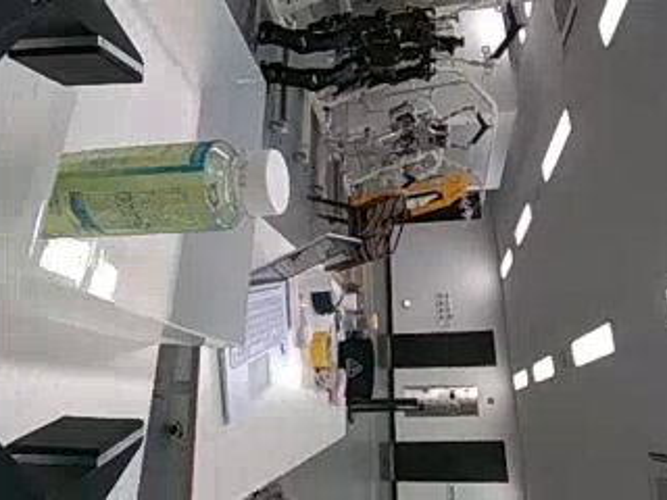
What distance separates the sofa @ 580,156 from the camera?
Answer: I can't see the sofa here.
Point 280,65 farther than the bottle @ 159,190 by?
Answer: 114.6in, approximately.
